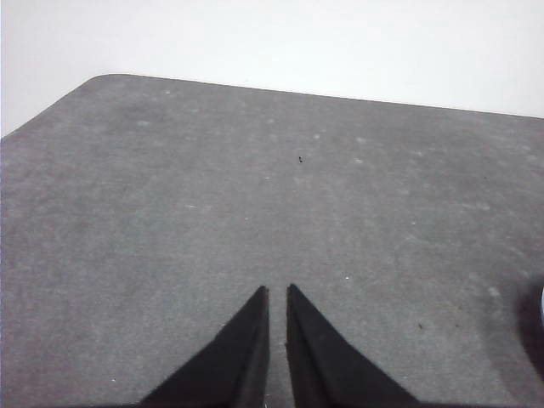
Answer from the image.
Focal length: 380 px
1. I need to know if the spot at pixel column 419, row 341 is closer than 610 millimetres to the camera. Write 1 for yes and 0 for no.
1
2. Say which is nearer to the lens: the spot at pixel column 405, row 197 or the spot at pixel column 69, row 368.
The spot at pixel column 69, row 368
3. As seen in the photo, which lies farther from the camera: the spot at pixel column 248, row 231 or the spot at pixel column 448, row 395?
The spot at pixel column 248, row 231
